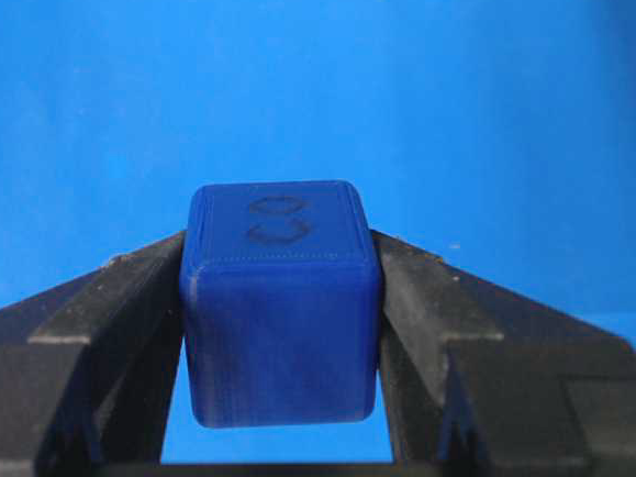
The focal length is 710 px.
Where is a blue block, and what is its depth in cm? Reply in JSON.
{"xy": [279, 301], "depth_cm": 12.2}
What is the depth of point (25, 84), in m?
0.36
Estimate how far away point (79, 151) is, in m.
0.36
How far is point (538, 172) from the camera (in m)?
0.40
